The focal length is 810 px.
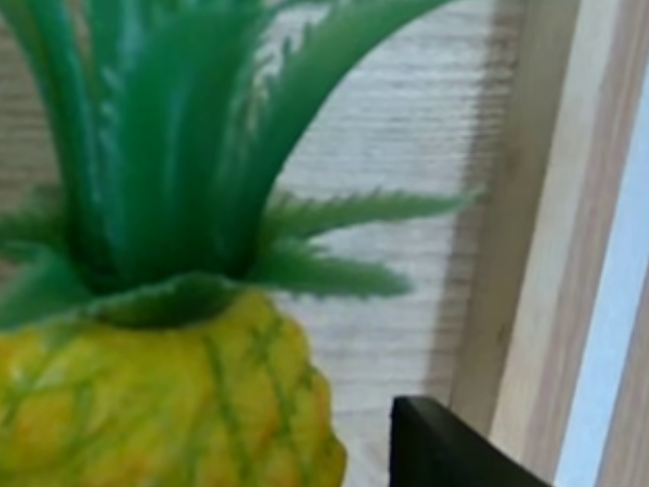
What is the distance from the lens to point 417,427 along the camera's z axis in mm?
107

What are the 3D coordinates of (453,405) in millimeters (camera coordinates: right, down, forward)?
(26, 33, 170)

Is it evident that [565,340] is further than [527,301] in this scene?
Yes

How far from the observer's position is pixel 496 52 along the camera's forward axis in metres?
0.149

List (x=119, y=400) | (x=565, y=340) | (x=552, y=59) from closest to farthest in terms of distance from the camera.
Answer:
(x=119, y=400) < (x=552, y=59) < (x=565, y=340)

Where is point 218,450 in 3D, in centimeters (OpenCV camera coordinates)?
(-1.2, 2.2, 8.7)

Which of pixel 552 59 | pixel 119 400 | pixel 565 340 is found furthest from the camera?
pixel 565 340

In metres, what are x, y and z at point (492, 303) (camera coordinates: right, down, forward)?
(0.032, 0.011, 0.157)

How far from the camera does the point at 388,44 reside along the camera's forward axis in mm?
141

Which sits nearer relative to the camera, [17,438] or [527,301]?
[17,438]

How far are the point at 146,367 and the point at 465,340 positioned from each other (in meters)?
0.092

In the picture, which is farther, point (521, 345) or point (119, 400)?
point (521, 345)

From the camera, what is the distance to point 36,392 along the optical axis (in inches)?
3.41

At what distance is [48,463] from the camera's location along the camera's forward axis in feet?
0.279

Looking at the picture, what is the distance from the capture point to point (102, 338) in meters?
0.089

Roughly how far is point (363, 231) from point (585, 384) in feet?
0.254

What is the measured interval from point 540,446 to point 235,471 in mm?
126

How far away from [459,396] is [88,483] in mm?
99

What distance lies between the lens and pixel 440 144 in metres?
0.151

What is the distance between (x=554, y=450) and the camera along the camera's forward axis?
0.650 ft

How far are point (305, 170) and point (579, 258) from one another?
72 millimetres

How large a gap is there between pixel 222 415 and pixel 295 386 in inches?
0.44

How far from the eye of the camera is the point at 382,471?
17.2 centimetres
